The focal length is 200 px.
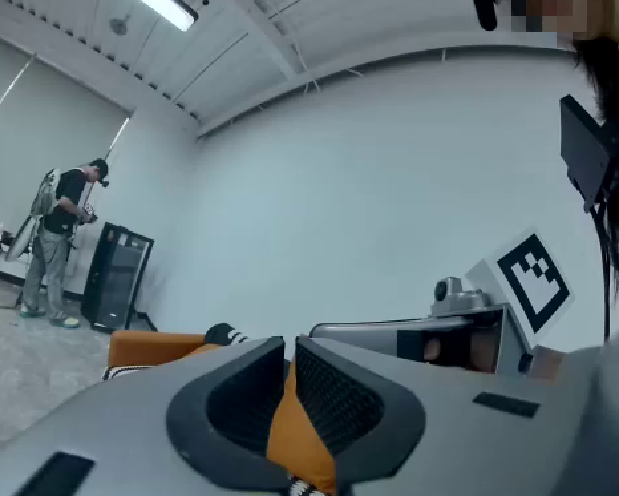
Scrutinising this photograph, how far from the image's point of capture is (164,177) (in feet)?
7.305

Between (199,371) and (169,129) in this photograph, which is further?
(169,129)

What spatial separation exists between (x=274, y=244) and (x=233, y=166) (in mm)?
1100

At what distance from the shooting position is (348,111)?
126.8 centimetres

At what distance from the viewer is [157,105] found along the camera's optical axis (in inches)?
75.29

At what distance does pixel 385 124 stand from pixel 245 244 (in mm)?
1247

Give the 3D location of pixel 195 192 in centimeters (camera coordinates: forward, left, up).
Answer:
(211.7, 135.0, 66.5)

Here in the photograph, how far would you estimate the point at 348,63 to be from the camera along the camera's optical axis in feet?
3.884

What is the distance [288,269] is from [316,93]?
1.541 metres

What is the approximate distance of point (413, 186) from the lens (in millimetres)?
930

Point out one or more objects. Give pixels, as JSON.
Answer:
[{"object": "orange pillow", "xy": [295, 430]}]

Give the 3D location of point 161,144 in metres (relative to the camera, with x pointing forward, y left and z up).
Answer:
(2.112, 2.001, 1.414)

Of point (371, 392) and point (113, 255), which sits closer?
point (371, 392)

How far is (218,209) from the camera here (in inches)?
68.46

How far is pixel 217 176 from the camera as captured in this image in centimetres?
194.5

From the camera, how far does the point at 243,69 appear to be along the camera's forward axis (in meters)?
1.535

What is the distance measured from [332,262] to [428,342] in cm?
92.2

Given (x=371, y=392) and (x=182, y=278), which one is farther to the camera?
(x=182, y=278)
